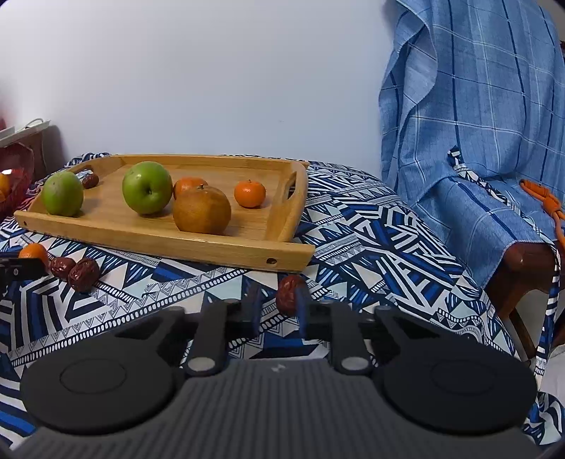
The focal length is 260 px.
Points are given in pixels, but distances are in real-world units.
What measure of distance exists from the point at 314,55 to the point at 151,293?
57.6 cm

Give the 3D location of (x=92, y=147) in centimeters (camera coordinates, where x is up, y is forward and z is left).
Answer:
(22.3, 58.9, 53.3)

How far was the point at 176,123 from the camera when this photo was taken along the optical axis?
578 millimetres

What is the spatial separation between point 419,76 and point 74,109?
34.61 inches

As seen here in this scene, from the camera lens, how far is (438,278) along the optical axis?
233mm

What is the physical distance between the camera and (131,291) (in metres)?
0.178

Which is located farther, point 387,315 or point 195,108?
point 195,108

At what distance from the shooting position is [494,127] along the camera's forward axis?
41.4 centimetres

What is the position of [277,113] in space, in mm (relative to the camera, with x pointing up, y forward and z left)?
(259, 576, 4)

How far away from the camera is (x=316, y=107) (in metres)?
0.569

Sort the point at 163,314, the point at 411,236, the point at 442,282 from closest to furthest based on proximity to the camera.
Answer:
the point at 163,314 < the point at 442,282 < the point at 411,236

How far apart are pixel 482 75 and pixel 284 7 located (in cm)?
48.3

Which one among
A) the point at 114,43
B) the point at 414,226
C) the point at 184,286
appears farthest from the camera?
the point at 114,43

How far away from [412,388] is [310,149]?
61.6 centimetres

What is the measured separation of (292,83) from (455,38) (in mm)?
408

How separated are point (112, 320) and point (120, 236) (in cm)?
8.0

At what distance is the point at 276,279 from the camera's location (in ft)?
0.681

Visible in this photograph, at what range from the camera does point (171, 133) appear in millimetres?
590

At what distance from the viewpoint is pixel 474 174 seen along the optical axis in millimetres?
385

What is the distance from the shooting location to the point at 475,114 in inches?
16.93

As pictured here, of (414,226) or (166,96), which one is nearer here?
(414,226)

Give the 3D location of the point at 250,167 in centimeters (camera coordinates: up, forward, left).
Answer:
(9.3, 41.8, 4.7)

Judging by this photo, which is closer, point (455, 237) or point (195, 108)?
point (455, 237)
